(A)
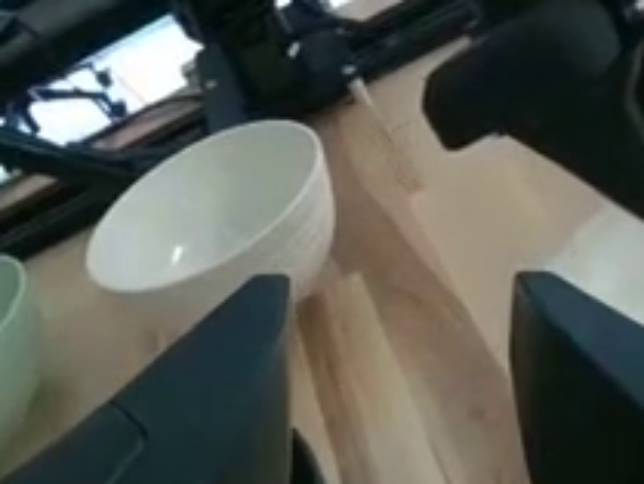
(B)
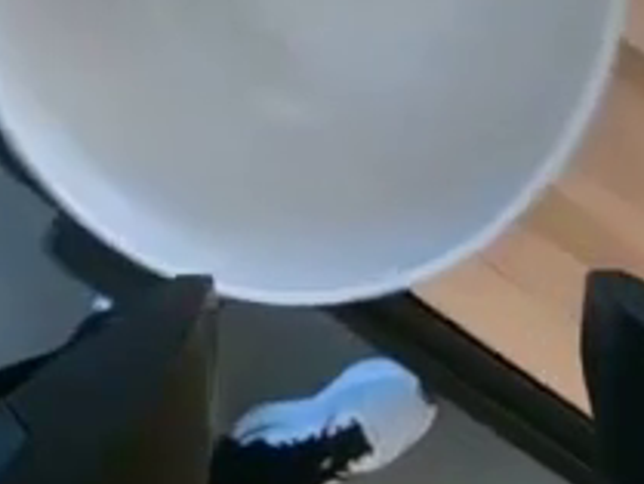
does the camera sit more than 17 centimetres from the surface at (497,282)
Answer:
yep
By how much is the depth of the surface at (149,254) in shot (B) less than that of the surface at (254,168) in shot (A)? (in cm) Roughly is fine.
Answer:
39 centimetres
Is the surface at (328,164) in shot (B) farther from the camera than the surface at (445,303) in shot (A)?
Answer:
nope
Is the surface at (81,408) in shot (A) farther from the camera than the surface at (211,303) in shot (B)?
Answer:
yep
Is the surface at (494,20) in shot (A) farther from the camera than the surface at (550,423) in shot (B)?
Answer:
yep
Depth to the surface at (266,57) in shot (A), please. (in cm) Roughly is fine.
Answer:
approx. 75 centimetres
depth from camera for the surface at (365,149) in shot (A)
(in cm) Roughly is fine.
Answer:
approx. 70 centimetres
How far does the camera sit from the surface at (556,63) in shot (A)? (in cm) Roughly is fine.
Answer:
approx. 31 centimetres
